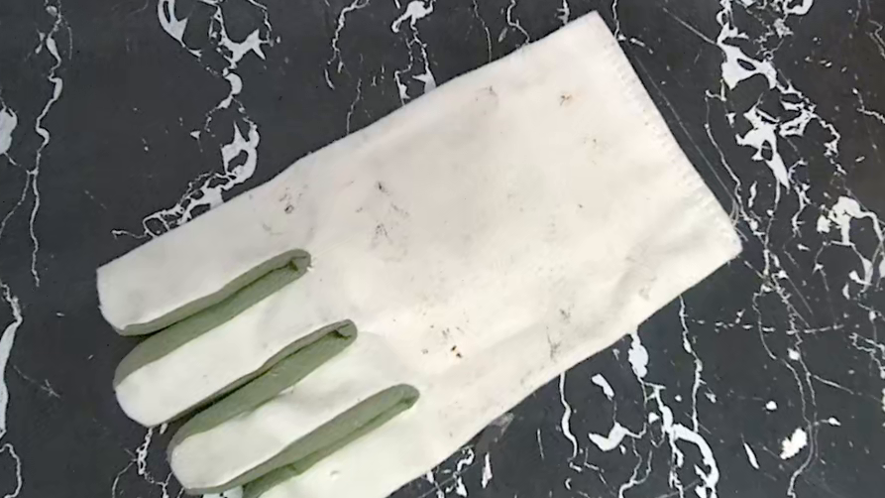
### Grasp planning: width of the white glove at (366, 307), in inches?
Around 5.2 inches across.

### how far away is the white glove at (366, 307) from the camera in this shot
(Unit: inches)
11.0 inches.

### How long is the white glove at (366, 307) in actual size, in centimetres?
Looks like 23.6 centimetres.

